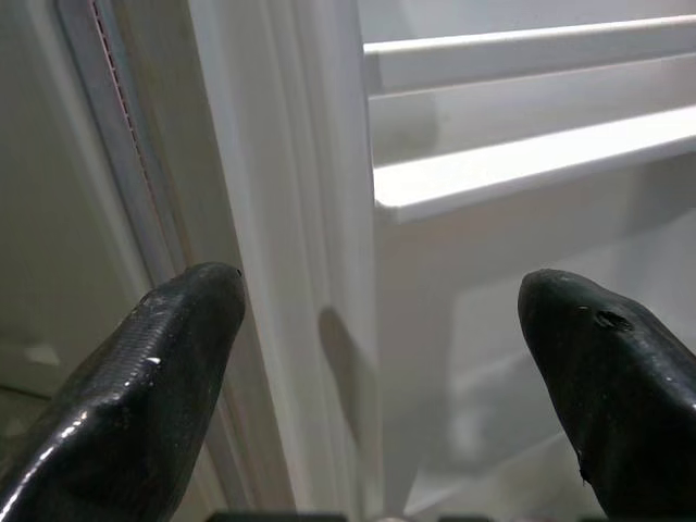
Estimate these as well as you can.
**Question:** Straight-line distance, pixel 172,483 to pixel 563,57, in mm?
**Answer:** Around 199mm, point to point.

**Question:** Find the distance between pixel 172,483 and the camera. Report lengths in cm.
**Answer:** It's roughly 6.9cm from the lens.

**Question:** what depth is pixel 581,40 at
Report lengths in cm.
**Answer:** I'd estimate 17.7cm.

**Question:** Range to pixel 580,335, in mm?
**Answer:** 77mm or so.

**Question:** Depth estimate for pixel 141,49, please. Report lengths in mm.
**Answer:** 154mm from the camera.

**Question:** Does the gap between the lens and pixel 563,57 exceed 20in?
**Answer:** no

